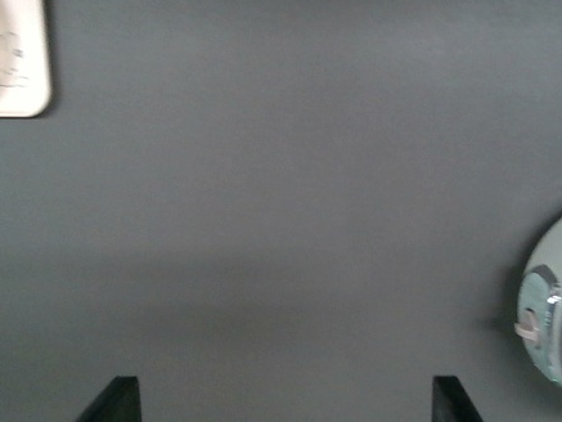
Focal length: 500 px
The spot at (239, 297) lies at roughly 63 centimetres from the camera.
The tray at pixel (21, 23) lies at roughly 60 centimetres from the camera.
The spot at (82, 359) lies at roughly 68 centimetres from the camera.
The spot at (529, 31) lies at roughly 52 centimetres from the camera.
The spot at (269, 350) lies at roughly 64 centimetres from the camera.
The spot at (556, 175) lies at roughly 54 centimetres from the camera.
